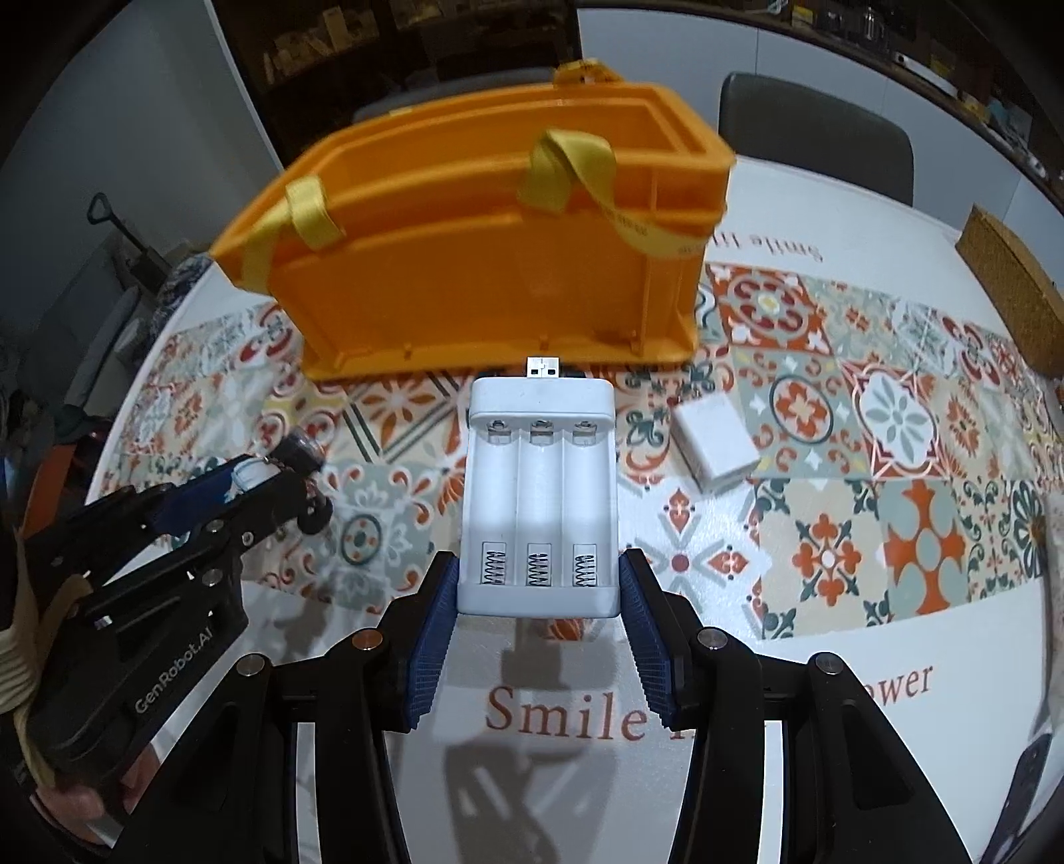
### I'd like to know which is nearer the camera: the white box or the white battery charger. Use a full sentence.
Of the white box and the white battery charger, the lower depth value goes to the white battery charger.

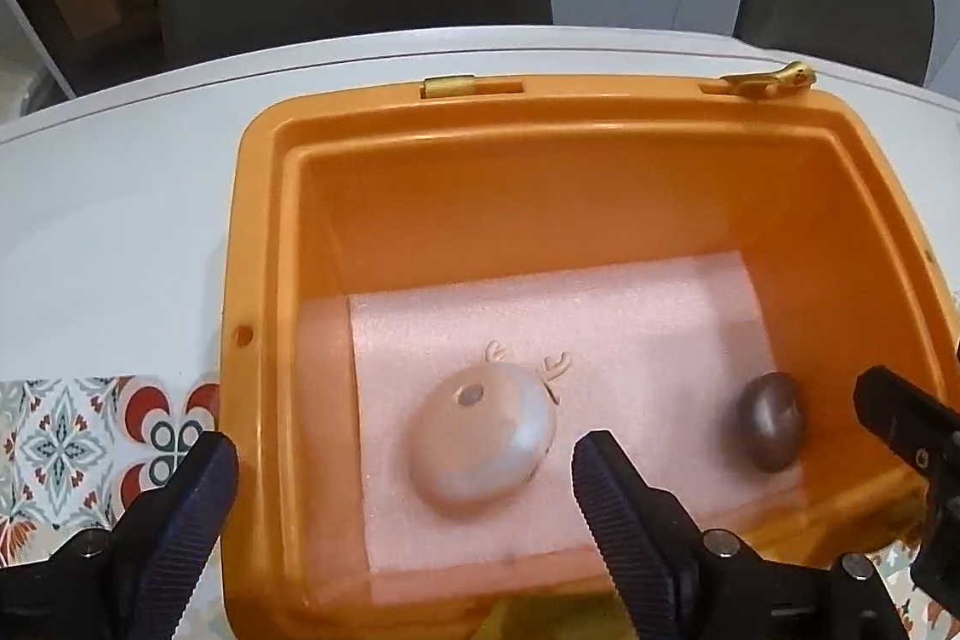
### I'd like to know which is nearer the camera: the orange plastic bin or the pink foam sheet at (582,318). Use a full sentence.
Of the orange plastic bin and the pink foam sheet, the lower depth value goes to the orange plastic bin.

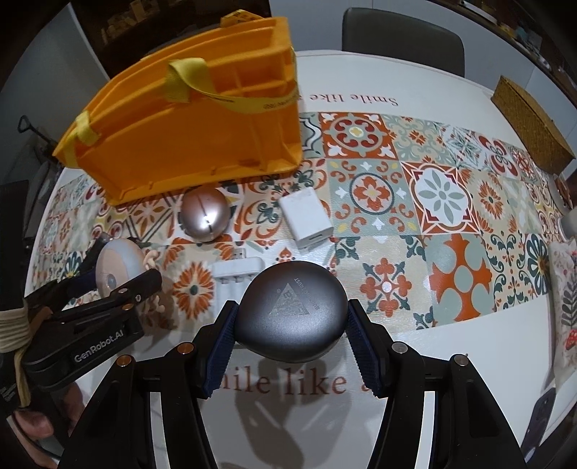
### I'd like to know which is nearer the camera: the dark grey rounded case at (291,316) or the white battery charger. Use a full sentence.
Of the dark grey rounded case at (291,316) and the white battery charger, the lower depth value goes to the dark grey rounded case.

